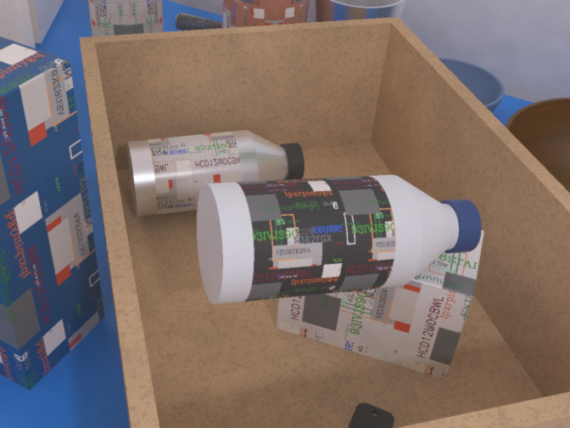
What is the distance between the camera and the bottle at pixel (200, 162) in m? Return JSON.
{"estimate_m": 0.517}
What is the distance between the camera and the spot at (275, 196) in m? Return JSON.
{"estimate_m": 0.341}
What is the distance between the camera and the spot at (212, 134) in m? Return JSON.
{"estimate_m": 0.537}
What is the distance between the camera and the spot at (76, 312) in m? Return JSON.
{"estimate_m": 0.430}
